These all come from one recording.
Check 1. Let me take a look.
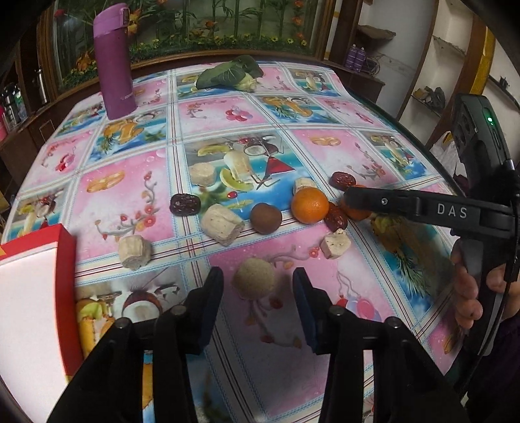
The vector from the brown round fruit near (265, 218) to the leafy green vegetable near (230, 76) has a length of 338 millimetres.
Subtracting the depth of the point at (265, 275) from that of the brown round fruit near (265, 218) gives 21 millimetres.
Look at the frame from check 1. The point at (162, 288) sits 125 millimetres from the camera.
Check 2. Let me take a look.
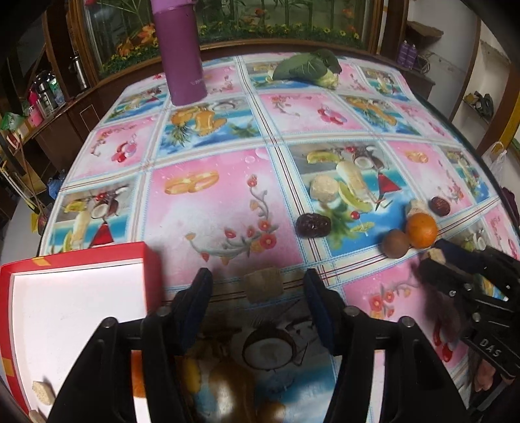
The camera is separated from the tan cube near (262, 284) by 111 millimetres.
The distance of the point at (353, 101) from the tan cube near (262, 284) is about 342 millimetres.
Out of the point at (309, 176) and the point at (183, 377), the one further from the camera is the point at (309, 176).
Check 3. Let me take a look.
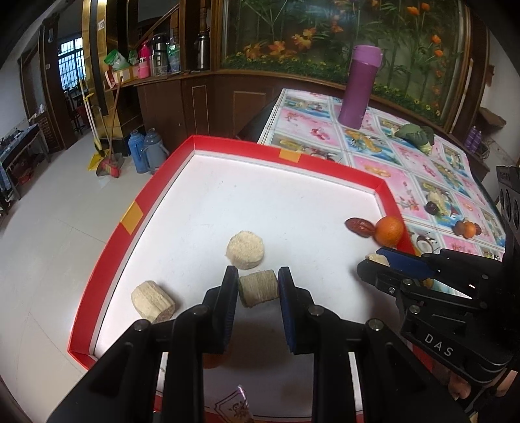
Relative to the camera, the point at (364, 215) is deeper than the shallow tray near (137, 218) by 57 millimetres.
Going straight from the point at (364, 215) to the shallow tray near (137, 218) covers 236 millimetres.
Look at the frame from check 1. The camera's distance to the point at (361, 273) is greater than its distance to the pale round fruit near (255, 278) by 24 millimetres.
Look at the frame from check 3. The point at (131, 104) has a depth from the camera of 1377 millimetres.
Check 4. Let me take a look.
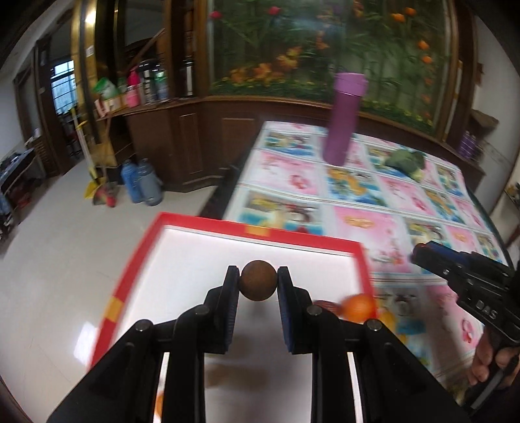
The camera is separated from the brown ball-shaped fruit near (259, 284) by 113 millimetres.
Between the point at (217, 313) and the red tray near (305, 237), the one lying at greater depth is the red tray near (305, 237).
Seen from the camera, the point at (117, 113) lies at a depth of 1130 millimetres.
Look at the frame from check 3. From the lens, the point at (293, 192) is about 218 millimetres away.
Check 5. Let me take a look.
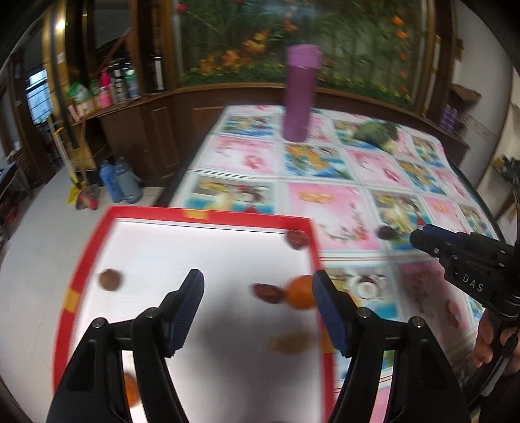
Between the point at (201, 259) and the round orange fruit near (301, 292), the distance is 111 millimetres.
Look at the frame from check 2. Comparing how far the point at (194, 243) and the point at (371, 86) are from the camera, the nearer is the point at (194, 243).
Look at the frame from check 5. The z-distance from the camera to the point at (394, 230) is 252 millimetres.
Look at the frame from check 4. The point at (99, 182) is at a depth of 1572 millimetres.
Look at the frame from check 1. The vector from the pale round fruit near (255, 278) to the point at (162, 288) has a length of 67 millimetres.
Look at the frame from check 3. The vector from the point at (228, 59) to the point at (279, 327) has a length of 1515 millimetres.
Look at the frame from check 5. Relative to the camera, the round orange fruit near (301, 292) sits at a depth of 164 millimetres.
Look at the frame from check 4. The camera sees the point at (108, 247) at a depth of 1139 millimetres.
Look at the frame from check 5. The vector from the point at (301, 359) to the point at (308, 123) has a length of 428 millimetres.
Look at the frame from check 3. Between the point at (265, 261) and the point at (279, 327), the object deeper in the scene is the point at (265, 261).
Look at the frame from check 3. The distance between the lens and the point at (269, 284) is 113 millimetres.
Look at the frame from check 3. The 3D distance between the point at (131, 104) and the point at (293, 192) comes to 1990 millimetres.
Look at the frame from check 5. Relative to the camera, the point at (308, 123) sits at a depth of 397 millimetres.
